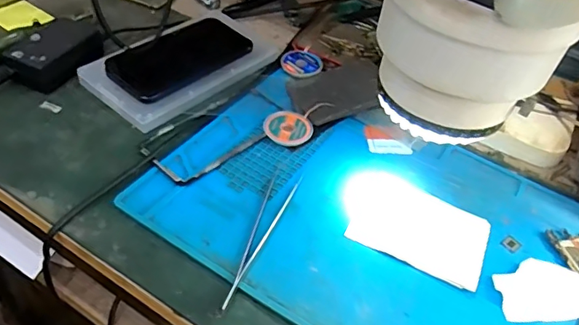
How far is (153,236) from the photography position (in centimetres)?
36.9

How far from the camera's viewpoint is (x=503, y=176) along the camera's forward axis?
1.480 ft

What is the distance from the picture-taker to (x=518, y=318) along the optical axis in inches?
13.70

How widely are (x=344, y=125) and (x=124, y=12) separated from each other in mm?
299

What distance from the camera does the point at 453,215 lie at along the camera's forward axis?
0.416 m

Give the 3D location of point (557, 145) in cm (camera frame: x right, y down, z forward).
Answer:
(26.0, -1.7, 46.7)

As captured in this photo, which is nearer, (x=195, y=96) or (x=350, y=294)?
(x=350, y=294)

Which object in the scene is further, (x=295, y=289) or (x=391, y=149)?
(x=391, y=149)

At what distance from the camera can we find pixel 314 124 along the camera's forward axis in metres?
0.463

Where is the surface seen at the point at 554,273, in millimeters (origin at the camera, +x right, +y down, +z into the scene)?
(208, 87, 378)

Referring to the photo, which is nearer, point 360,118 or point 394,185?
point 394,185

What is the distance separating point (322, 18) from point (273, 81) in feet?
0.473

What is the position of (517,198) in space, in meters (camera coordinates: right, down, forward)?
(0.205, 0.033, 0.432)

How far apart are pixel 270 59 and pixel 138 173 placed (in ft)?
0.659

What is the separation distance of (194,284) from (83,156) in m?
0.162

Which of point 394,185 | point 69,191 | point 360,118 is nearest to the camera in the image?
point 69,191

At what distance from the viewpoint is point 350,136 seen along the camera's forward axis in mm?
468

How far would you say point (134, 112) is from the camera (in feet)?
1.460

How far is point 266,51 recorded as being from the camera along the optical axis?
0.531 meters

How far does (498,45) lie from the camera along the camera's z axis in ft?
0.778

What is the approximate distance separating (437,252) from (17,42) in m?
0.450

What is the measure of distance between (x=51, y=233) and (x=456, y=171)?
0.349 meters

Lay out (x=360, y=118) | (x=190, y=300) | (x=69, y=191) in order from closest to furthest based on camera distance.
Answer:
(x=190, y=300), (x=69, y=191), (x=360, y=118)
